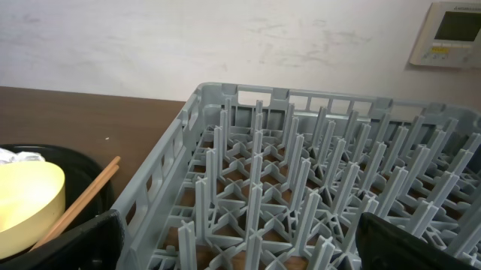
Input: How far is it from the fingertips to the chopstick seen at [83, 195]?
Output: 277 mm
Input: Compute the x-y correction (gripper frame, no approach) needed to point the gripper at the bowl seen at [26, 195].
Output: 266 mm to the left, then 124 mm down
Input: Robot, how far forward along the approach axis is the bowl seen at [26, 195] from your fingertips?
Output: 169 mm
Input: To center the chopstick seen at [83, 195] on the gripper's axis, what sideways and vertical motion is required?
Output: 190 mm to the left, then 119 mm down
